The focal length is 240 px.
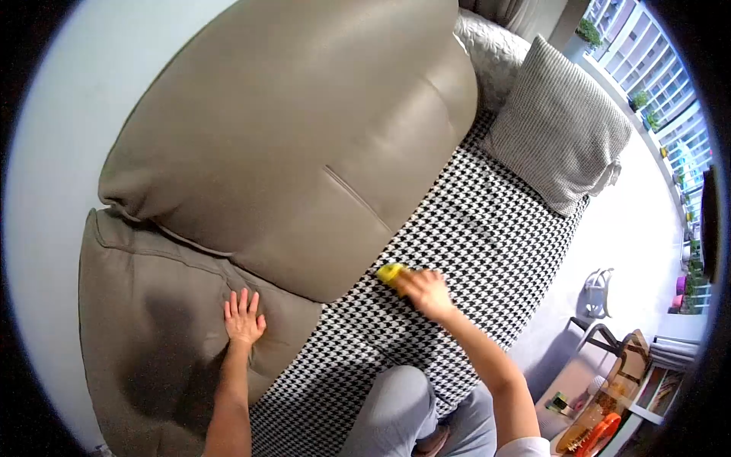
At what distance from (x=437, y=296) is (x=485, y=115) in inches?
22.61

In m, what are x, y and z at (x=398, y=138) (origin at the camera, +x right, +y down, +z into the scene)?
(0.073, -0.167, 0.429)

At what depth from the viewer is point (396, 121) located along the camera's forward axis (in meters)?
0.417

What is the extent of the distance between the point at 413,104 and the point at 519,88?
0.316 meters

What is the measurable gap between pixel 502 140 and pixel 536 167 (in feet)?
0.387

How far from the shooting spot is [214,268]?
1.283 ft

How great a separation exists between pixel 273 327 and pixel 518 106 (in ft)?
2.743

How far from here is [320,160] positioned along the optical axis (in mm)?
399

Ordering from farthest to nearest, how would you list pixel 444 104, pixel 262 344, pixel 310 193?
pixel 262 344
pixel 444 104
pixel 310 193

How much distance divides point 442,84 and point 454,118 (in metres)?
0.090

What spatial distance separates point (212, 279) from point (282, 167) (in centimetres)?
26.3

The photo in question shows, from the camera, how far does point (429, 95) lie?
43.1 centimetres

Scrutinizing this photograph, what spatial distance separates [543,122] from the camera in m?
0.406

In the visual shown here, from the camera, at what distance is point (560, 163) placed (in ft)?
1.368

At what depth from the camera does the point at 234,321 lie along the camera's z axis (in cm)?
46.6

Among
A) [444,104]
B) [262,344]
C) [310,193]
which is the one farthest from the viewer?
[262,344]

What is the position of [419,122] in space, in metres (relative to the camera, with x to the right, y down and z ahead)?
(0.121, -0.210, 0.438)

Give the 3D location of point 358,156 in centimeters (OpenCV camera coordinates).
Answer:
(-0.4, -12.4, 41.3)

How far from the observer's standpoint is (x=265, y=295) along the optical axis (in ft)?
1.607

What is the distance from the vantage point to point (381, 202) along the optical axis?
468mm

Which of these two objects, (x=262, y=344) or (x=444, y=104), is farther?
(x=262, y=344)

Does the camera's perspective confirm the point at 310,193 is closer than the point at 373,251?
Yes
